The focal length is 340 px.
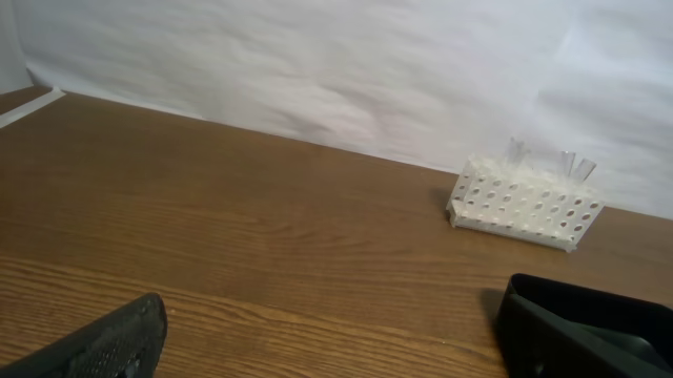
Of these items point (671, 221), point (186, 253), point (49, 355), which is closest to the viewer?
point (49, 355)

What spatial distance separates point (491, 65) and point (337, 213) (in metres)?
0.356

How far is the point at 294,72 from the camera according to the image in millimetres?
580

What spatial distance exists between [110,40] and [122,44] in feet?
0.066

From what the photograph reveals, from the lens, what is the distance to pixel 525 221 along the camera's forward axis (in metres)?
0.467

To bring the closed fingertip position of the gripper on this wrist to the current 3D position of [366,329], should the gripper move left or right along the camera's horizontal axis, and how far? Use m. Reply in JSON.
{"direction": "right", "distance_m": 0.033}

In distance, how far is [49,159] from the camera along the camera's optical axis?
1.434 feet

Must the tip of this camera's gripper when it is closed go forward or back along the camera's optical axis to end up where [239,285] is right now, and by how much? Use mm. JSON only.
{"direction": "forward", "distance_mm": 225}

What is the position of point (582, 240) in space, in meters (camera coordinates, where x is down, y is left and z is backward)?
(0.078, -0.387, -0.517)

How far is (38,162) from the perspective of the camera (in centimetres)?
42.6

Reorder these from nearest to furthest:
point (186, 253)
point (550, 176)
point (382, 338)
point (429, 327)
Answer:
point (382, 338)
point (429, 327)
point (186, 253)
point (550, 176)

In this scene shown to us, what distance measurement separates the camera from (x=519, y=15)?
0.511m

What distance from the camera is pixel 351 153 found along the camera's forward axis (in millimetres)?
635

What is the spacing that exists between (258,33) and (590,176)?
0.646 m

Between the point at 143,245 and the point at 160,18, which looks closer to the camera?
the point at 143,245

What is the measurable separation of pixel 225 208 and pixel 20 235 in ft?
0.636

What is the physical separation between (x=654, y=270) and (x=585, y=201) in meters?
0.167

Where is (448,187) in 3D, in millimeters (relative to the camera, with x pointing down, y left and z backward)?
(-4, -206, -587)

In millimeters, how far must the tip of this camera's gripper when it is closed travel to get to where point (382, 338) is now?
231

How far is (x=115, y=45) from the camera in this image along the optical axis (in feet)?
1.920

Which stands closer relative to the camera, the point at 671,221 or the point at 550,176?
the point at 550,176

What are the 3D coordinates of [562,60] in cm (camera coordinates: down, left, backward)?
(-20.5, -36.9, -53.5)

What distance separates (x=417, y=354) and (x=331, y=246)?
14.8 cm

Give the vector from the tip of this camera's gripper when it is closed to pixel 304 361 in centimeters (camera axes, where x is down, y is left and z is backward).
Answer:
(10.0, 2.0, -17.2)

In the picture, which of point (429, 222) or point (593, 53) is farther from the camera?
point (593, 53)

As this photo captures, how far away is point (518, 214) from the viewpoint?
464 mm

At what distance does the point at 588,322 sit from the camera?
0.354m
